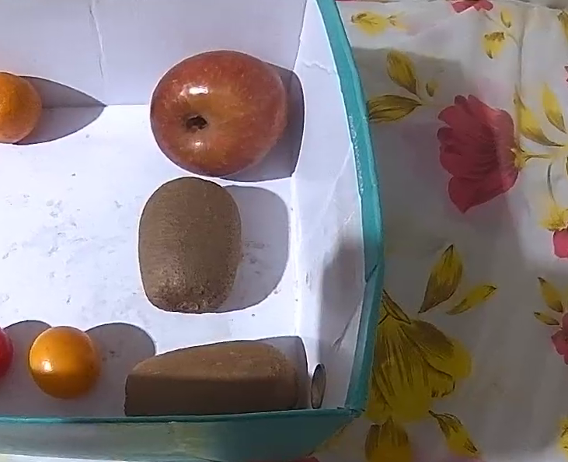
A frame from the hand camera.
Out of pixel (474, 288) and pixel (367, 350), which one is the farther away? pixel (474, 288)
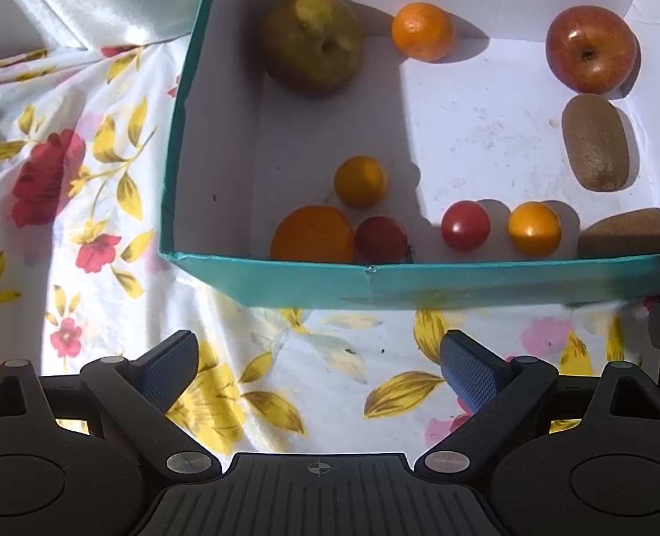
Out of pixel (500, 285) and pixel (560, 239), which one is the farther away? pixel (560, 239)
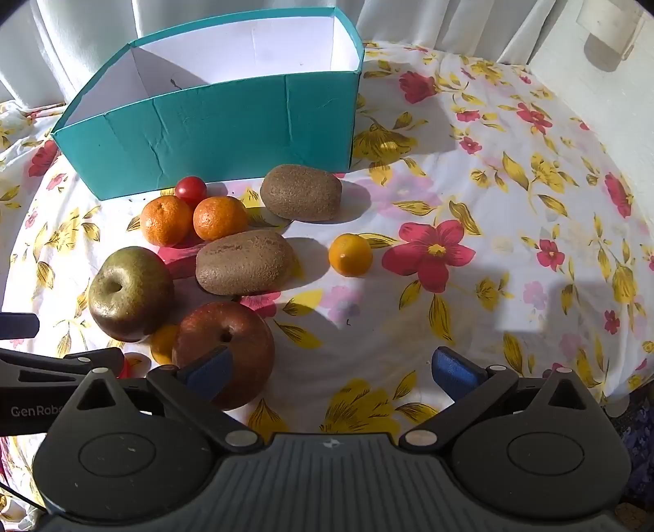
Out of pixel (385, 244) and pixel (290, 414), which one is the farther away? pixel (385, 244)
